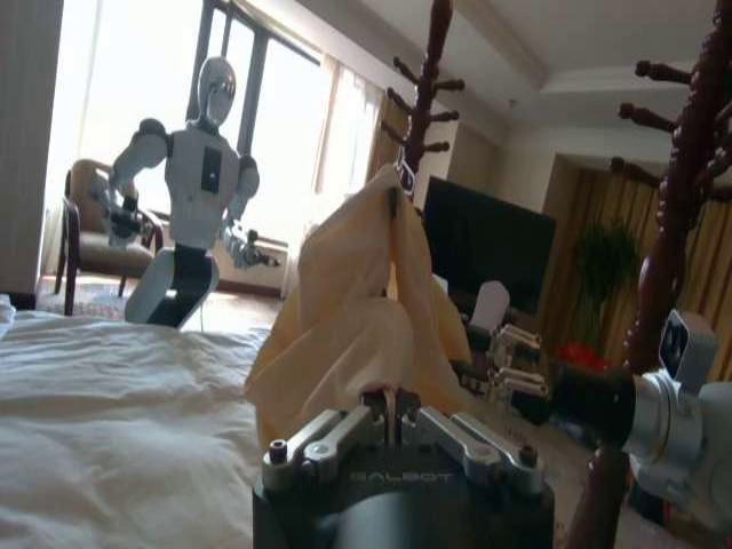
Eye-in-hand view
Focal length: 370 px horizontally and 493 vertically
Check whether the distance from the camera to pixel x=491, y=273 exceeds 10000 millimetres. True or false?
False
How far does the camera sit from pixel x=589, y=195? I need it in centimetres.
About 494 centimetres
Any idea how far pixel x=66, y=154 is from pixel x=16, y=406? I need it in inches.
About 111 inches
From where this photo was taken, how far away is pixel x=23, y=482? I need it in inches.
About 25 inches
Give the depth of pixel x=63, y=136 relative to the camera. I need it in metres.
About 2.76 metres
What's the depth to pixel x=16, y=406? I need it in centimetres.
About 80 centimetres
